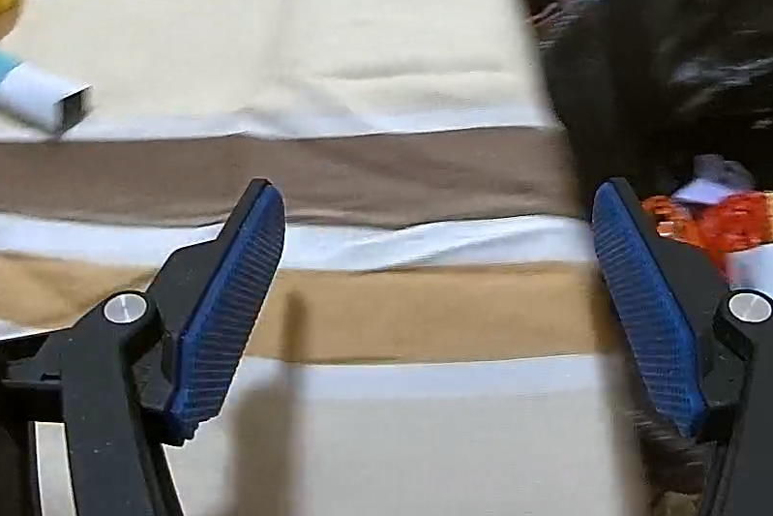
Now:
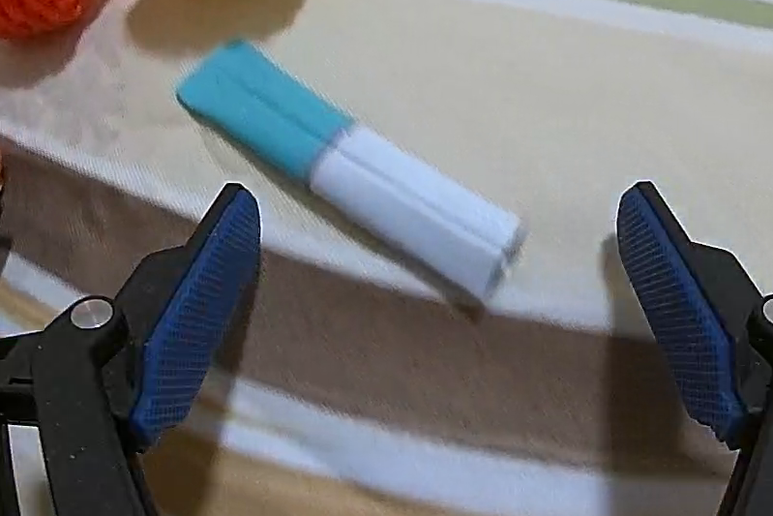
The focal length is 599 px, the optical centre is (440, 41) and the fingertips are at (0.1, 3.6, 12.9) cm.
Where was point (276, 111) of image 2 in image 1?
out of view
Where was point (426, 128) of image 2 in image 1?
[59, 60]
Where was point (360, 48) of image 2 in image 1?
[40, 31]
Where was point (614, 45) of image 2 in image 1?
out of view
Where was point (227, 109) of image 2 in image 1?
out of view
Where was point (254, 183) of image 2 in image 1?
out of view
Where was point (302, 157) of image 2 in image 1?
out of view
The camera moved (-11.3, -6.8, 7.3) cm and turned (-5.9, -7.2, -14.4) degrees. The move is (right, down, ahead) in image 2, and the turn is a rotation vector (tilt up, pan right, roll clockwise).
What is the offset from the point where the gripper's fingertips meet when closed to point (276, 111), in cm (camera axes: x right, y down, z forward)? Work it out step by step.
Same point in image 1: out of view, so can't triangulate
Depth ≈ 13.7 cm
Right of the camera ≈ -3.9 cm
Down from the camera ≈ 1.7 cm
Offset = (right, down, depth) − fingertips = (-3.9, 1.7, 13.7) − (0.1, 3.6, 12.9) = (-4.0, -1.9, 0.8) cm
If I closed now, would that point be between the fingertips? maybe
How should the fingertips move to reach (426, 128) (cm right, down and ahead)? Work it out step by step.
Same point in image 1: (59, 60)
Lens distortion: too large to triangulate
Depth ≈ 14.1 cm
Right of the camera = (x − centre x) × depth ÷ focal length = (426 − 440) × 14.1 ÷ 599 = -0.3 cm
Down from the camera = (y − centre y) × depth ÷ focal length = (128 − 41) × 14.1 ÷ 599 = 2.0 cm
Offset = (right, down, depth) − fingertips = (-0.3, 2.0, 14.1) − (0.1, 3.6, 12.9) = (-0.4, -1.6, 1.2) cm
If I closed now, would that point be between the fingertips? no
